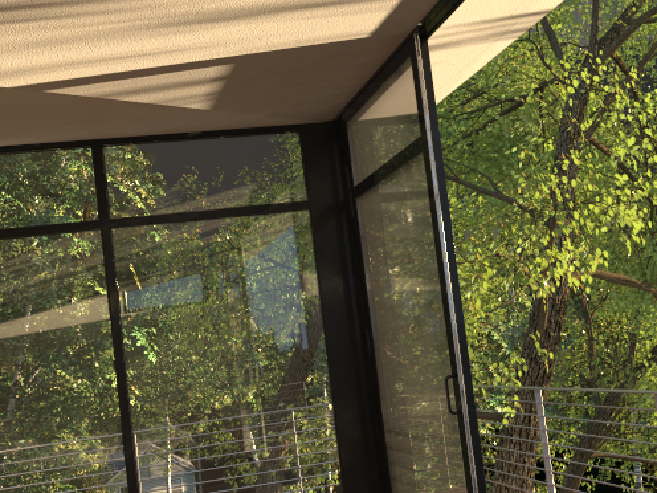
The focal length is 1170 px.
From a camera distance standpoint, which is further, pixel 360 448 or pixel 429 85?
pixel 360 448

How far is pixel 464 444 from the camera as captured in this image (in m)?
4.96

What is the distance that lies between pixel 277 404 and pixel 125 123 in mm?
1827

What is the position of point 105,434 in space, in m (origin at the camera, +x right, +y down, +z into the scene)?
(-1.20, 1.01, 6.52)

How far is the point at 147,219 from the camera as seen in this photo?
21.9 feet

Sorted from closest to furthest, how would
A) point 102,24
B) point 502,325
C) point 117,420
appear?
point 102,24
point 117,420
point 502,325

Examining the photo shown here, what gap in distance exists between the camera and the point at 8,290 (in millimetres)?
6515

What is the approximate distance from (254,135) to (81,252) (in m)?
1.17

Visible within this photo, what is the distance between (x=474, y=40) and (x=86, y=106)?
6.23ft

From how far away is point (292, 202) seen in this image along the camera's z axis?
6836 mm

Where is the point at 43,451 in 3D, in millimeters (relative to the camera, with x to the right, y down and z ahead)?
(-1509, 1089, 6460)

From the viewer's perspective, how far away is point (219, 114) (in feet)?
19.4

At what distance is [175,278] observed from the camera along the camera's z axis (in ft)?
21.9

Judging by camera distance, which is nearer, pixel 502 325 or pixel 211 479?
pixel 211 479

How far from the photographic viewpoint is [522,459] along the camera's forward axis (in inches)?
386

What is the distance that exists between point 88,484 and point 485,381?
111 feet

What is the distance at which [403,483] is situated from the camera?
20.2 feet

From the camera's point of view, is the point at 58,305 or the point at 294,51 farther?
the point at 58,305

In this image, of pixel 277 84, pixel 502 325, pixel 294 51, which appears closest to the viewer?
pixel 294 51

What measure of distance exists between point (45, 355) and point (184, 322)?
749 millimetres

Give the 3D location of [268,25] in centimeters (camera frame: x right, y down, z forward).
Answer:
(-22, -81, 434)

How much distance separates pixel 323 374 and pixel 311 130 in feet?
4.65

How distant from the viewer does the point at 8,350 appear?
6483 mm
